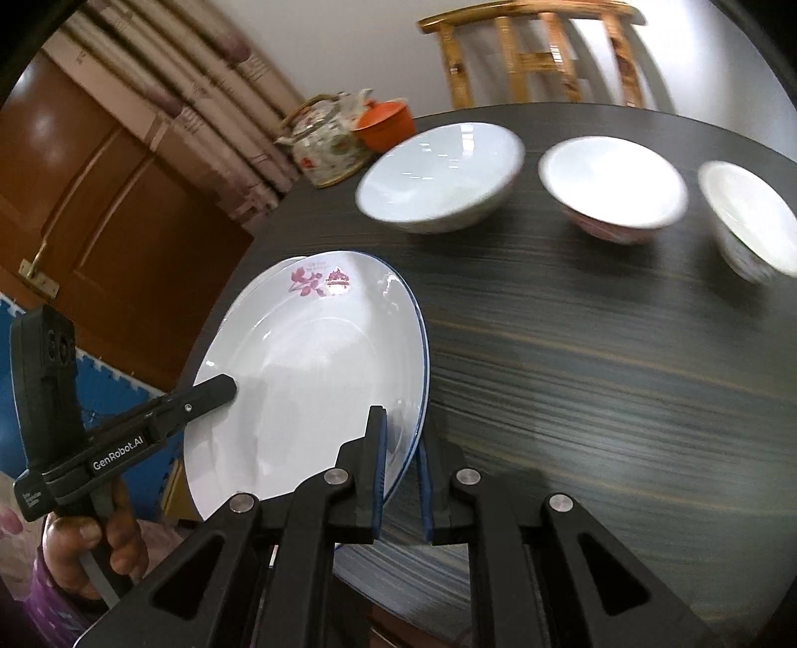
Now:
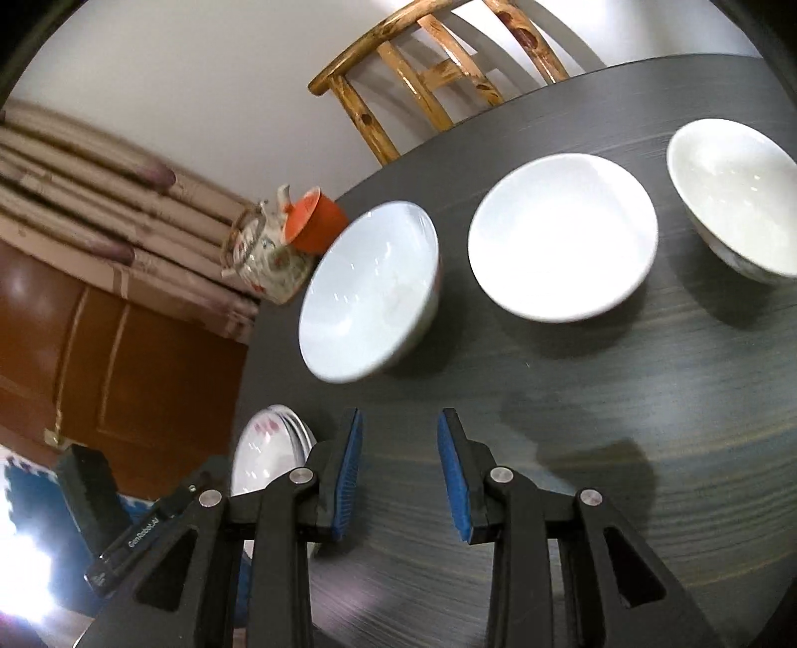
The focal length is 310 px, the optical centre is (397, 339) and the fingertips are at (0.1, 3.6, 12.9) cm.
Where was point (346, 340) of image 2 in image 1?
[400, 207]
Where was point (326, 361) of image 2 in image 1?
[383, 209]
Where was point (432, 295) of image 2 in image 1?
[496, 195]
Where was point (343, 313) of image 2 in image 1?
[406, 187]
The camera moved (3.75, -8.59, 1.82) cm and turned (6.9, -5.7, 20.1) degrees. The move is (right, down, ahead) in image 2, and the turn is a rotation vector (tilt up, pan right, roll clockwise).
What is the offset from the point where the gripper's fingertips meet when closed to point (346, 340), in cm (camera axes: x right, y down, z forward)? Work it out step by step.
Same point in image 1: (400, 207)
Lens distortion: too large to triangulate
Depth ≈ 26.9 cm
Right of the camera = (x - centre x) * depth / focal length = (346 - 397) * 26.9 / 310 = -4.4 cm
Down from the camera = (y - centre y) * depth / focal length = (340 - 339) * 26.9 / 310 = 0.1 cm
From the fingertips = (right, down, depth) - fingertips = (-4.4, 0.1, 26.9) - (0.1, 3.6, 12.9) = (-4.5, -3.5, 14.0) cm
Between the fingers? no
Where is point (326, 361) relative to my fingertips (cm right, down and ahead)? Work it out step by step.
Same point in image 1: (383, 209)
Lens distortion: small
Without the rotation = (383, 209) rotated by (-6.9, 5.7, -20.1) degrees = (378, 258)
Parallax in y = 258 - 361 = -103 px
Pixels from centre = 258 - 339 = -81 px
Depth = (focal length * move down - pixels from centre * move ahead) / parallax = (310 * (-8.59) - (-81) * 1.82) / (-103) = (-2662.9 - (-147.42)) / (-103) = -2515.48 / (-103) = 24.4 cm
Right of the camera = (x - centre x) * depth / focal length = (326 - 397) * 24.4 / 310 = -5.6 cm
Down from the camera = (y - centre y) * depth / focal length = (361 - 339) * 24.4 / 310 = 1.7 cm
From the fingertips = (right, down, depth) - fingertips = (-5.6, 1.7, 24.4) - (0.1, 3.6, 12.9) = (-5.7, -1.9, 11.5) cm
Between the fingers? no
